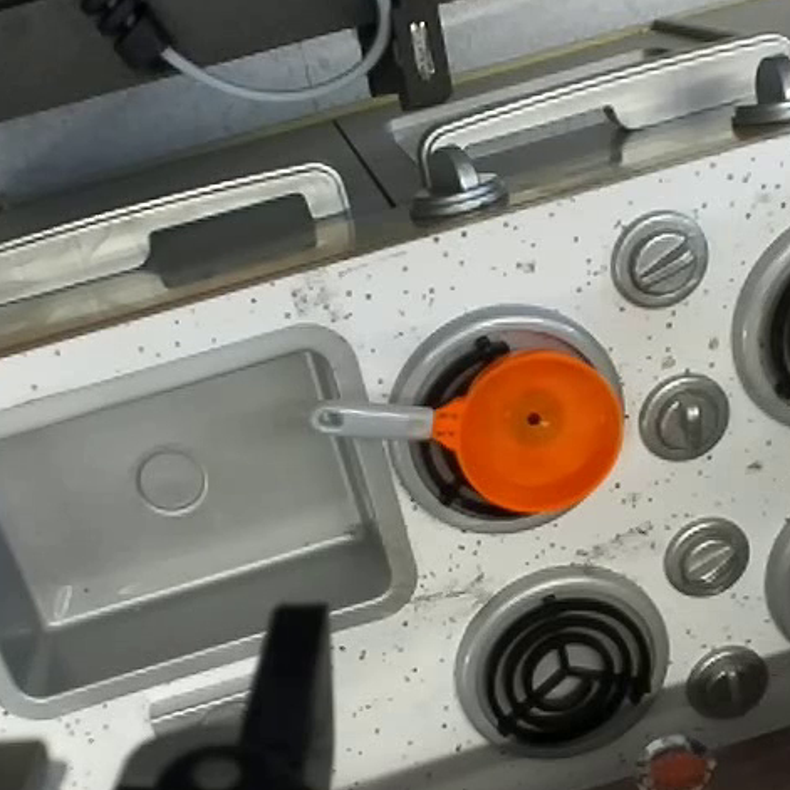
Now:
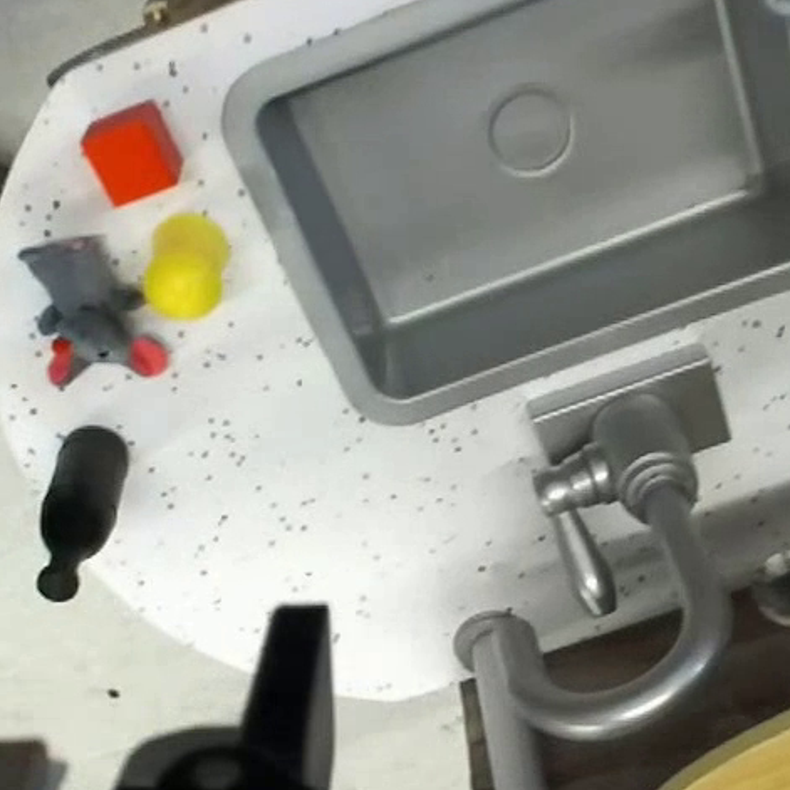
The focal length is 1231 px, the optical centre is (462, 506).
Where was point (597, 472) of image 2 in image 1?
hidden
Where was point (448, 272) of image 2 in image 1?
[101, 586]
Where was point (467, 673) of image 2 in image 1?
out of view
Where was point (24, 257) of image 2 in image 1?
out of view
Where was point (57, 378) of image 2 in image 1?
out of view
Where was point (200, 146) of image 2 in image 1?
out of view
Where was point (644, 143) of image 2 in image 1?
[266, 495]
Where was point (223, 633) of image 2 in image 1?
out of view
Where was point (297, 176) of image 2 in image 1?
out of view
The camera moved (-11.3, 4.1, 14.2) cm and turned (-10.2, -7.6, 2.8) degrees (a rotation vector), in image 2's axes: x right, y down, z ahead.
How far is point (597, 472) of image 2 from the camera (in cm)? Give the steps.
Same point in image 1: hidden, so can't triangulate
Estimated depth ≈ 56.0 cm
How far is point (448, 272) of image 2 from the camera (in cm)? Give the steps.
Same point in image 1: (101, 586)
Lens distortion: small
Corrected for the turn = (101, 586) rotated by (10.2, 7.6, -2.8) degrees = (271, 380)
Shift in x = 271 - 448 = -177 px
Pixels from centre = 271 - 462 = -191 px
Depth = (focal length · move right - pixels from centre · move ahead) / shift = (1231 · (-11.3) - (-191) · 14.2) / (-177) = (-13910.3 - (-2712.2)) / (-177) = -11198.1 / (-177) = 63.3 cm
